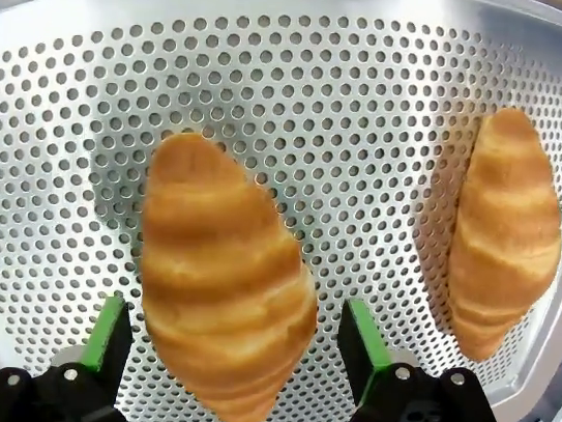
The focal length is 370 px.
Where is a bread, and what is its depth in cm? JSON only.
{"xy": [230, 299], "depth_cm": 12.2}
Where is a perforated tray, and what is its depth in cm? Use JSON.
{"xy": [345, 74], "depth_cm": 14.3}
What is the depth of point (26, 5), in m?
0.119
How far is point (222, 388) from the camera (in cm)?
13.2
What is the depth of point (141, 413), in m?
0.195
